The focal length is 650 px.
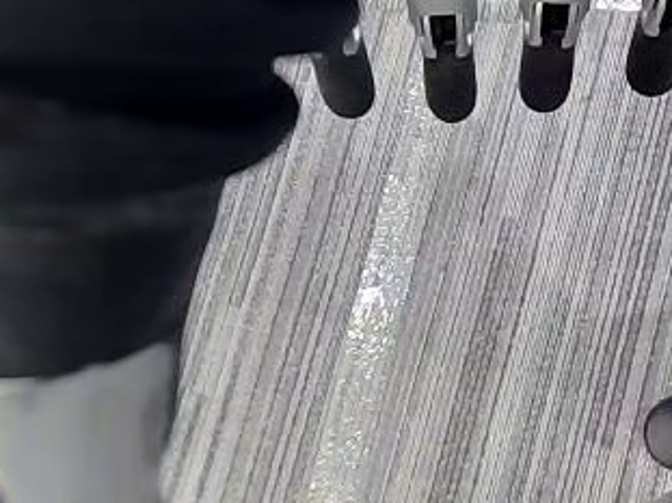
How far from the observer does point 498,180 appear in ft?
1.916

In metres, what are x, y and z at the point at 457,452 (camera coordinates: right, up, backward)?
(0.108, -0.178, -0.579)

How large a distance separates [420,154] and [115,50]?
1.897ft

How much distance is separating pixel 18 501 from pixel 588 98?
57.2cm

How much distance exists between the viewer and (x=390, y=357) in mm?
614

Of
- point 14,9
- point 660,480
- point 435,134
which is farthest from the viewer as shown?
point 435,134

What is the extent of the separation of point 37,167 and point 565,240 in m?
0.543

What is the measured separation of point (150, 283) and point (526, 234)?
1.751ft

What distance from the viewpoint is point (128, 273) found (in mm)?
67

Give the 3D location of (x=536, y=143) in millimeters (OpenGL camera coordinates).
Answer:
(183, 99, -571)

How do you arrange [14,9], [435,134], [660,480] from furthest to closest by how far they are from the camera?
1. [435,134]
2. [660,480]
3. [14,9]

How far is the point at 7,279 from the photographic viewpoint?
6.3 cm

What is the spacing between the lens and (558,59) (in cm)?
16.1

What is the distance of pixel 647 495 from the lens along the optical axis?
1.681 feet

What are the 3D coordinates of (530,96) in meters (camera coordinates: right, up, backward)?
(0.055, 0.044, -0.176)

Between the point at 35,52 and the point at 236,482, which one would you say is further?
the point at 236,482

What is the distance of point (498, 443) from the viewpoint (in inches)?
22.19

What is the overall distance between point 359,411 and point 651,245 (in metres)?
0.304

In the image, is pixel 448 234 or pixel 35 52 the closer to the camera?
pixel 35 52

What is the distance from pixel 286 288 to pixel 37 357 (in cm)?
60.4

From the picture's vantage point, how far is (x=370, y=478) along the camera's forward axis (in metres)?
0.613

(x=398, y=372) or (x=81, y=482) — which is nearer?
(x=81, y=482)

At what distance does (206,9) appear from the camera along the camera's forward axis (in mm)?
58
